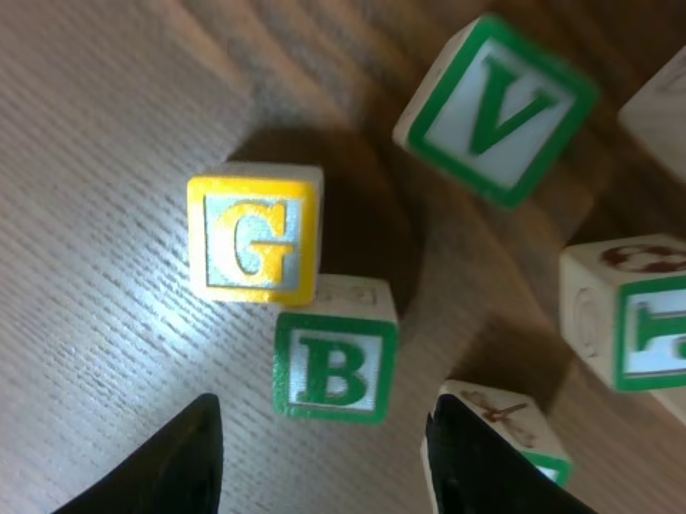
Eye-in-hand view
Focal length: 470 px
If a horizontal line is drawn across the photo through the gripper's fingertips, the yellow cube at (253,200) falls above it.
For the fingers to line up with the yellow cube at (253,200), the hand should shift 0.6 inches left.
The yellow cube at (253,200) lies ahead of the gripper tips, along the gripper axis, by 1.2 inches.
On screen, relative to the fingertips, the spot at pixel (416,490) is lower.
